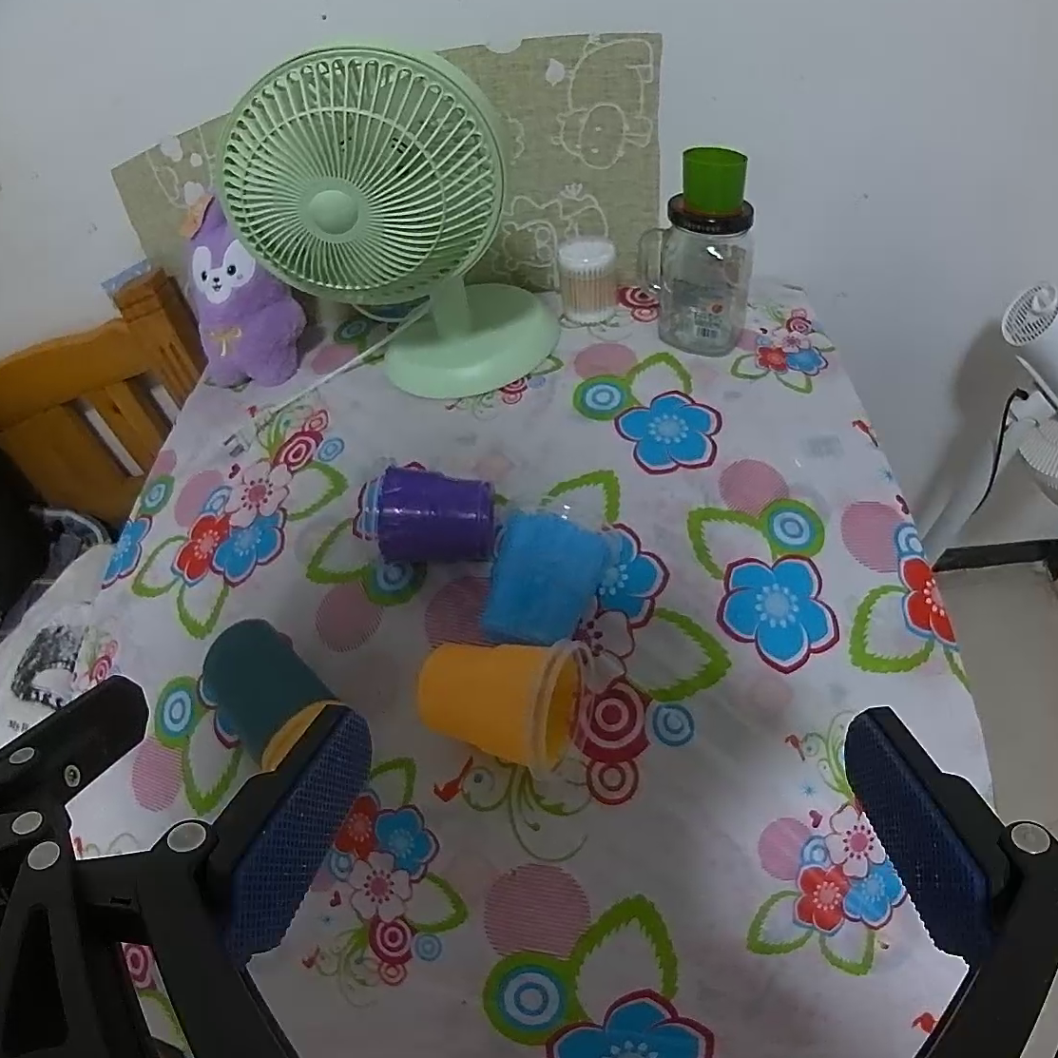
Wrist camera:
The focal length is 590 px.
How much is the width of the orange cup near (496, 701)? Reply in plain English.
To fit around the orange cup near (496, 701), the fingers should spread 2.3 inches.
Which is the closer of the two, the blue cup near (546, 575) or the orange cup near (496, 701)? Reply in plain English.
From the camera's viewpoint, the closer of the blue cup near (546, 575) and the orange cup near (496, 701) is the orange cup.
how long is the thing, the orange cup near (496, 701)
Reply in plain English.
Based on the photo, the length of the orange cup near (496, 701) is estimated at 3.5 inches.
